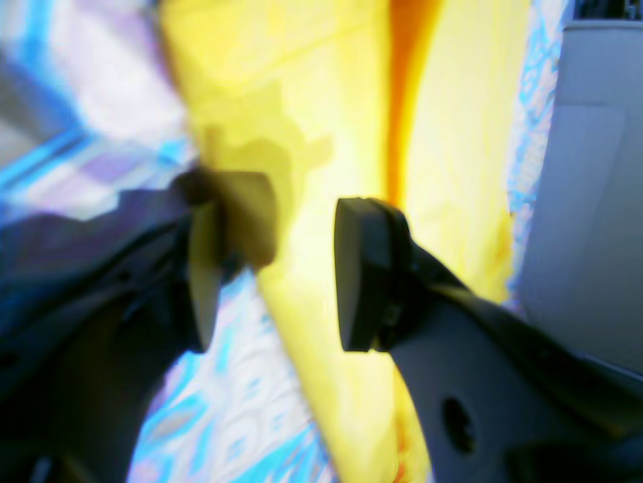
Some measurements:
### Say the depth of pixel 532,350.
Looks like 6.3cm.

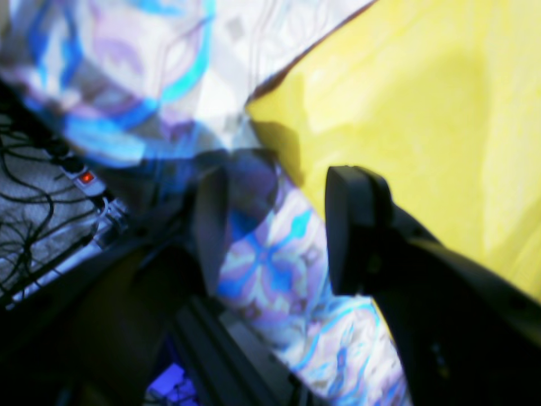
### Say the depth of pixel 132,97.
Looks like 10.0cm.

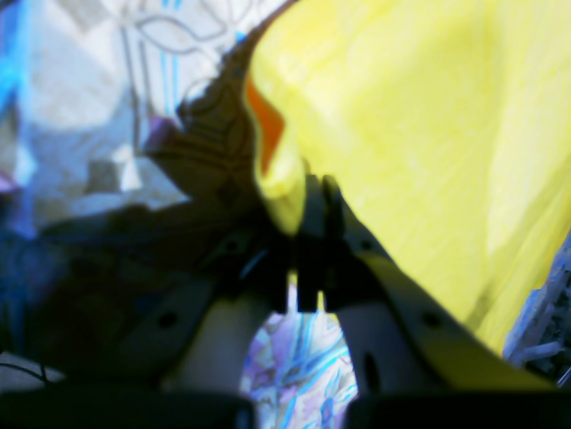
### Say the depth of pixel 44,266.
Looks like 7.6cm.

